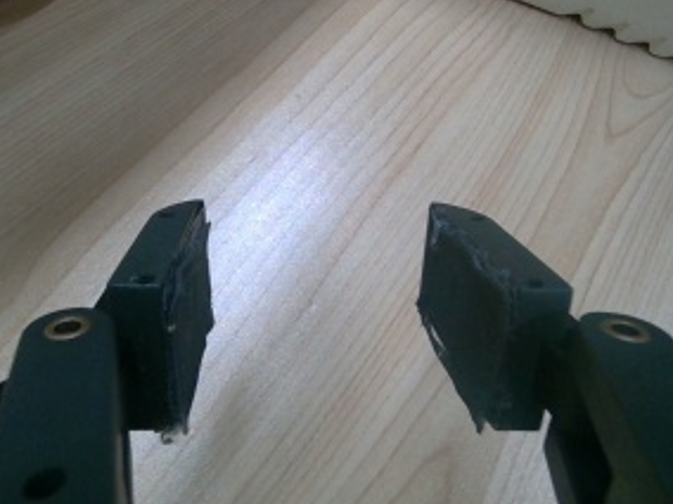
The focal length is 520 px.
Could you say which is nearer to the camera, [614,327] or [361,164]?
[614,327]

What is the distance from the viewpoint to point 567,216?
18.8 centimetres

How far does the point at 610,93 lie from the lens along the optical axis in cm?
22.2

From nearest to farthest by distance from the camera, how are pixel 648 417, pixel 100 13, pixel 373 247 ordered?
pixel 648 417, pixel 373 247, pixel 100 13

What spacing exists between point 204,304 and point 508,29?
198 millimetres

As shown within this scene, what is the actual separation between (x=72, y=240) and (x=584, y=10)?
230mm

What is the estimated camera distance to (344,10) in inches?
8.74

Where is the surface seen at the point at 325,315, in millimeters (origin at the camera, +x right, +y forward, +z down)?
(-4, 155, 19)

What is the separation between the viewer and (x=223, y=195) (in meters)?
0.169

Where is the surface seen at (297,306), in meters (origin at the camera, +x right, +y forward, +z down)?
(-0.012, 0.155, 0.016)

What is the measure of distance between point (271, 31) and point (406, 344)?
0.138 metres

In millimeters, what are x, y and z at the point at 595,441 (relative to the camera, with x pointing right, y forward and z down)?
(35, 73, 25)

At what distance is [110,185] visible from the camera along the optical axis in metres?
0.163

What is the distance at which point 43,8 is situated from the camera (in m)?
0.195

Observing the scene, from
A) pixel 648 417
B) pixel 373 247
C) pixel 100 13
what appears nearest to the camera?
pixel 648 417

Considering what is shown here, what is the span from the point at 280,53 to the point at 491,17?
3.87 inches

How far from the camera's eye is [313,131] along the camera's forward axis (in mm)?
188

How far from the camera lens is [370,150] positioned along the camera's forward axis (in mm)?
188

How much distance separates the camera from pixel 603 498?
2.71 inches

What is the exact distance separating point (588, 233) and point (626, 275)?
1.8 centimetres

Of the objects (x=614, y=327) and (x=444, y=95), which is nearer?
(x=614, y=327)

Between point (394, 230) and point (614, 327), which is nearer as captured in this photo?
point (614, 327)

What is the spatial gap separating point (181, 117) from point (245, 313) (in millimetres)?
79
